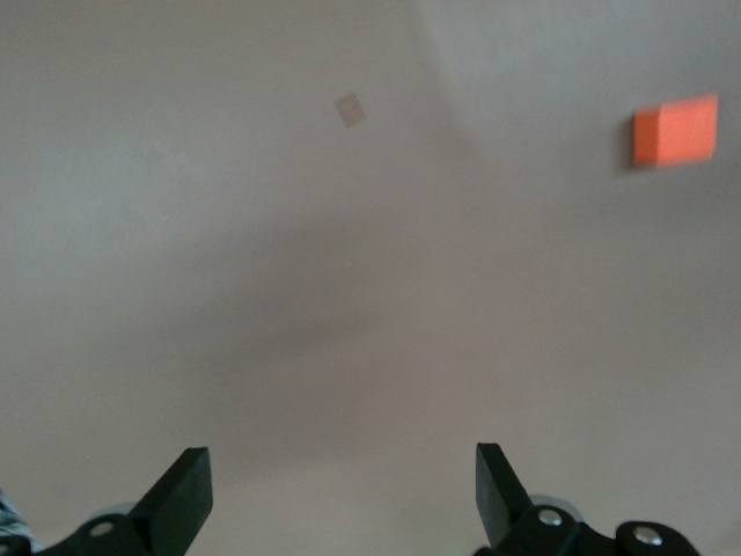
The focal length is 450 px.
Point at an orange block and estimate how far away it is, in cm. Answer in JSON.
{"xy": [675, 132], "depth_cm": 40.6}
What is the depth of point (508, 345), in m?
0.532
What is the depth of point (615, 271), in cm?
49.6
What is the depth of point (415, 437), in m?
0.582
